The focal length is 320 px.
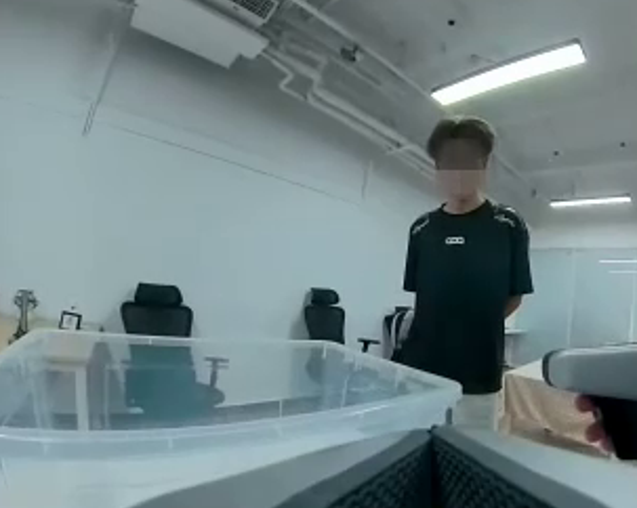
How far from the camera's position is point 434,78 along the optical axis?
3.173 m

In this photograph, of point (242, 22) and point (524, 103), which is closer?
point (242, 22)

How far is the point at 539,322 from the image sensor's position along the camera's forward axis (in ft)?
15.063

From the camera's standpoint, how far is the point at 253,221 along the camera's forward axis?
9.601 ft

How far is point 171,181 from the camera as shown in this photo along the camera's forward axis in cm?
257.6

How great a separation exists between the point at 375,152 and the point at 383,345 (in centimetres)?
229.8

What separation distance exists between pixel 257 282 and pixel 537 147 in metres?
4.344

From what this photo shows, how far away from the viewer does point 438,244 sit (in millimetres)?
1067

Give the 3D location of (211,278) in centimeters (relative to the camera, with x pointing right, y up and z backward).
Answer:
(-88.4, -19.1, -271.5)

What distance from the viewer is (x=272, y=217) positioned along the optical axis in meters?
3.018

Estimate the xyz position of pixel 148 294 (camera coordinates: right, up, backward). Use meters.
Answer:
(-1.239, -0.278, -2.330)

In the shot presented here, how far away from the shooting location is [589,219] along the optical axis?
4155 mm

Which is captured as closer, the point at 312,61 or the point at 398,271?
the point at 312,61

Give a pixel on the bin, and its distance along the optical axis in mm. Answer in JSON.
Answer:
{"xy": [179, 389], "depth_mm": 643}

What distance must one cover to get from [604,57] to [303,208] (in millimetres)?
3384

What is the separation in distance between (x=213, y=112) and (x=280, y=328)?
1.986 meters

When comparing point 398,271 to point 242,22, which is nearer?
point 242,22

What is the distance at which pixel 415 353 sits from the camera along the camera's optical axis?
1095mm

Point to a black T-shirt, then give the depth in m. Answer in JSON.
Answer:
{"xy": [463, 284], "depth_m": 0.981}
